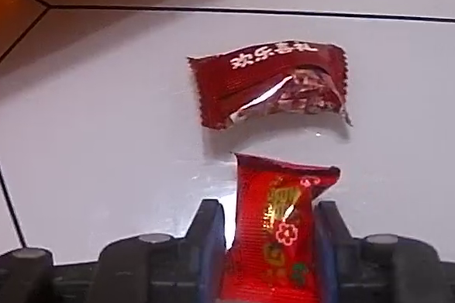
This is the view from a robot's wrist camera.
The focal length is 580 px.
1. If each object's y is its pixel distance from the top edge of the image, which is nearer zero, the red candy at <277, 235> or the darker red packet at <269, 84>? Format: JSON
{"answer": "the darker red packet"}
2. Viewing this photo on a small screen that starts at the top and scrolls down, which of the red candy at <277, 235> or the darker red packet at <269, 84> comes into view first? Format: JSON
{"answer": "the darker red packet"}
